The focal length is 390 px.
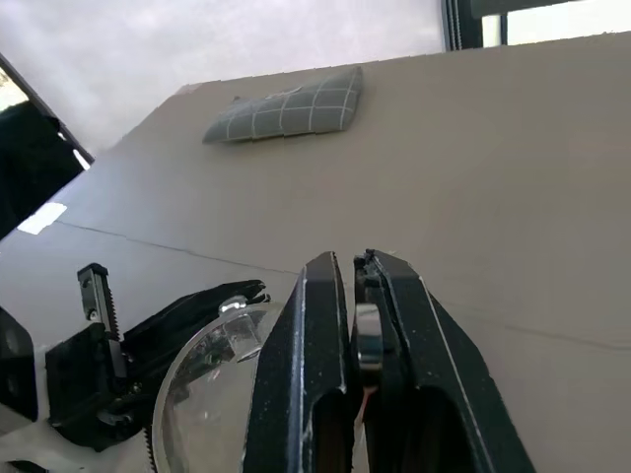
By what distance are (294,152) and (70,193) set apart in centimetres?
41.6

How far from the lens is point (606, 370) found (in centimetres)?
20.3

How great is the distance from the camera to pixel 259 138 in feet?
1.704

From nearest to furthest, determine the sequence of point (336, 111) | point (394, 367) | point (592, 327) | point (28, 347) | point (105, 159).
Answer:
1. point (394, 367)
2. point (28, 347)
3. point (592, 327)
4. point (336, 111)
5. point (105, 159)

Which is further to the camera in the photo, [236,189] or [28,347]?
[236,189]

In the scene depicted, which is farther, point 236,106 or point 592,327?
point 236,106

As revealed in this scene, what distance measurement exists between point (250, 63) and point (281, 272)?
70.3 cm

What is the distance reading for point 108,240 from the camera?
477mm

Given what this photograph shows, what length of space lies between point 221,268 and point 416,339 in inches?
12.60

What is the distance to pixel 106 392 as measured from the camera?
0.573 ft

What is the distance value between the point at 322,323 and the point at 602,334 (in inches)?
8.82

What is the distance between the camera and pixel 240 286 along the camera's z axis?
18.5 centimetres

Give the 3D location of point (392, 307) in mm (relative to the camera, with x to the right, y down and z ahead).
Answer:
(15, 13, 71)

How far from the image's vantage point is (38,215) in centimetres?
61.9

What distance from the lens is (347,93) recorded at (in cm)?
46.5

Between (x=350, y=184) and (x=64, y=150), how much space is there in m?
1.007

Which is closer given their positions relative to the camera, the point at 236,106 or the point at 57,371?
the point at 57,371

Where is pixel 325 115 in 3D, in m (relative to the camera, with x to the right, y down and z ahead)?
(0.016, -0.142, 0.454)

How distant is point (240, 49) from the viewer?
869mm

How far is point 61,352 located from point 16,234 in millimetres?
537

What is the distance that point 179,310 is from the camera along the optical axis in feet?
0.626

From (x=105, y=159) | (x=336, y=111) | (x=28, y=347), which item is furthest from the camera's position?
(x=105, y=159)

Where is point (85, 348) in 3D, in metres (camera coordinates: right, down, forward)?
(-0.110, 0.054, 0.187)
